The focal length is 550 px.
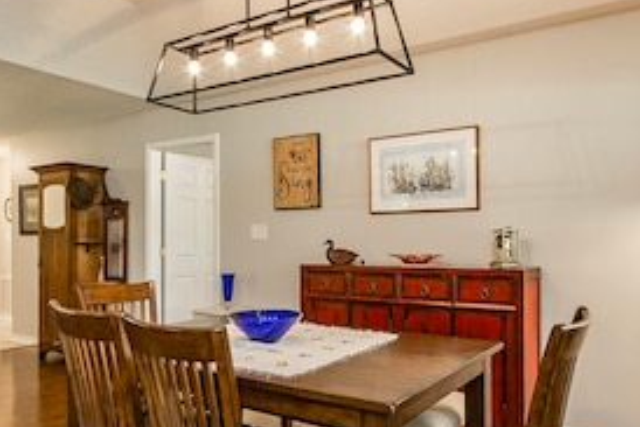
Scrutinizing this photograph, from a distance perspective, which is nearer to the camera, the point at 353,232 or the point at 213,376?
the point at 213,376

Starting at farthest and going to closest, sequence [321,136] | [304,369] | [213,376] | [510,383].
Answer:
[321,136] > [510,383] > [304,369] > [213,376]

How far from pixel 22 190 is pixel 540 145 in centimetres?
570

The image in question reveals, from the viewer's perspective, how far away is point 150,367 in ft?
5.13

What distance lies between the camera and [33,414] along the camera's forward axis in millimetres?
3730

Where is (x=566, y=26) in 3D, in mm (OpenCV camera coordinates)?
(1442, -1072, 3170)

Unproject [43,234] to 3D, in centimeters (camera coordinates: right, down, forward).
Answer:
(-264, 23, 542)

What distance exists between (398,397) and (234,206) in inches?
131

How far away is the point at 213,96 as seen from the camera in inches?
184

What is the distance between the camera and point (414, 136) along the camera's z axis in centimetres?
368

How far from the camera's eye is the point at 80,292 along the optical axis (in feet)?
8.53

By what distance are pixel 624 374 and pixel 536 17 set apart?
207 centimetres

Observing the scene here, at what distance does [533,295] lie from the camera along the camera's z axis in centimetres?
308

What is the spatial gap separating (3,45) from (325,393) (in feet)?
11.2

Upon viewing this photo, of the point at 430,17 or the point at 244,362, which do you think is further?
the point at 430,17

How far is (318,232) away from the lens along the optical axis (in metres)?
4.13

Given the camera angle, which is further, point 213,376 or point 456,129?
point 456,129

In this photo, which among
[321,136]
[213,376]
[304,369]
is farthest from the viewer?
[321,136]

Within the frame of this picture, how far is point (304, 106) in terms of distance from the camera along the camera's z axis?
4228mm

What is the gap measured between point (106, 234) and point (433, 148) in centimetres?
347

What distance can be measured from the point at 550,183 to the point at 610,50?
2.60 feet

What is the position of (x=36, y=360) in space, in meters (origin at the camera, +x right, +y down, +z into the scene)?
(-2.69, 1.43, 5.33)

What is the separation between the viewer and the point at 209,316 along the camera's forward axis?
9.68ft
